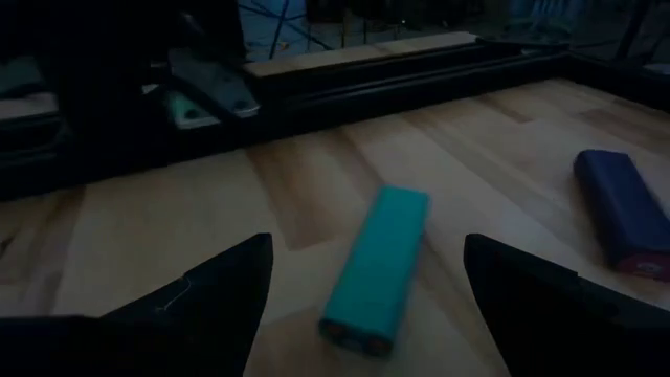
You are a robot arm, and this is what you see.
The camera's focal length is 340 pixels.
Input: If the picture were rotated 90 degrees to the right, would the dark purple block @ (619, 211) sit above or below the cyan block @ (377, 267)?
Output: below
Input: A gripper sweeps horizontally across the image from the right edge to the left edge. Which does it pass first, the dark purple block @ (619, 211) or the cyan block @ (377, 267)?
Output: the dark purple block
